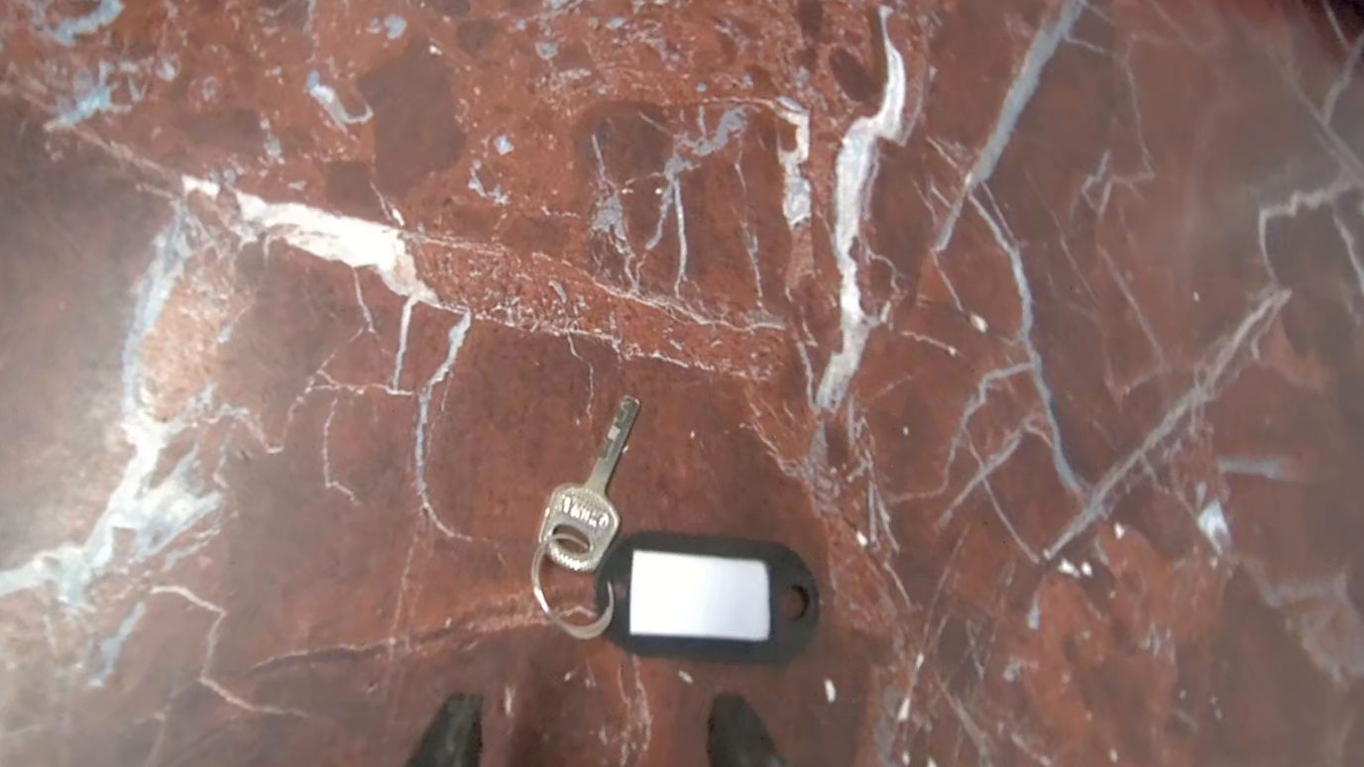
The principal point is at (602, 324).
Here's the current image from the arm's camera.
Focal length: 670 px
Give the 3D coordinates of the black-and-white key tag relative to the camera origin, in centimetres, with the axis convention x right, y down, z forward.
(2.6, 4.8, 13.6)
